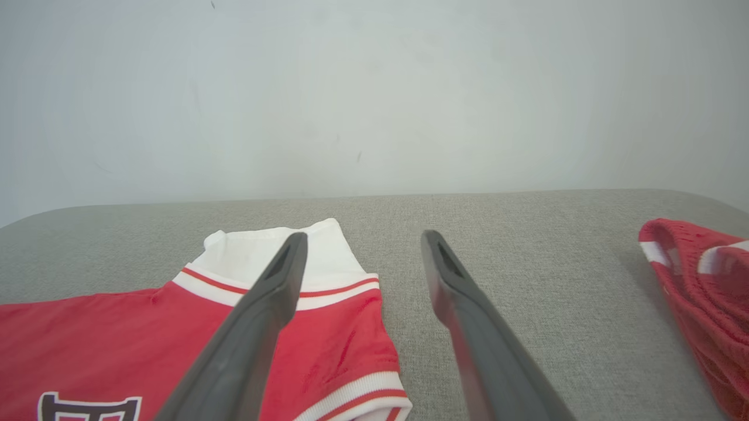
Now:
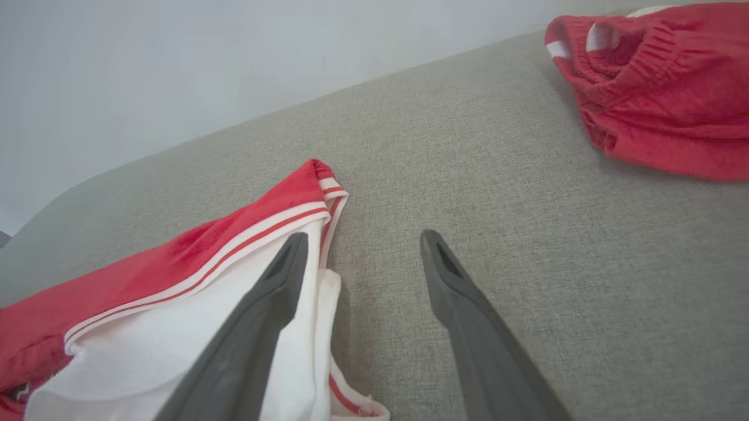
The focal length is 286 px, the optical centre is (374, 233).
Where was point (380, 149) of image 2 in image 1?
[434, 317]
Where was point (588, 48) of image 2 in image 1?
[701, 269]
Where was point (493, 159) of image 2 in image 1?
[594, 392]
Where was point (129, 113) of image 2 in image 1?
[143, 153]
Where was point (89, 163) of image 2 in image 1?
[82, 187]
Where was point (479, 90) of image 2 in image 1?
[552, 266]
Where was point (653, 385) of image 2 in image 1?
out of view
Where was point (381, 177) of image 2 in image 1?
[439, 370]
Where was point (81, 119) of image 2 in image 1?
[91, 145]
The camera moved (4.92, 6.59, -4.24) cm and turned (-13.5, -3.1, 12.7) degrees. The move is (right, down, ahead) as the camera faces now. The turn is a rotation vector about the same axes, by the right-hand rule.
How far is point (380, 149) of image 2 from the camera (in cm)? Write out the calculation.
In image 1: (434, 317)
Lens distortion: small
With the camera's turn undone = (434, 317) rotated by (13.5, 3.1, -12.7) degrees = (457, 232)
Disparity in y = 232 − 149 = 83 px
Pixels from centre = 232 − 233 = -1 px
Depth = (focal length × move down − pixels from centre × move ahead) / disparity = (286 × 6.59 − (-1) × (-4.24)) / 83 = (1884.74 − 4.24) / 83 = 1880.5 / 83 = 22.7 cm
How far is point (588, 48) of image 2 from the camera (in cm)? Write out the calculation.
In image 1: (701, 269)
Lens distortion: too large to triangulate
Estimated depth ≈ 17.9 cm
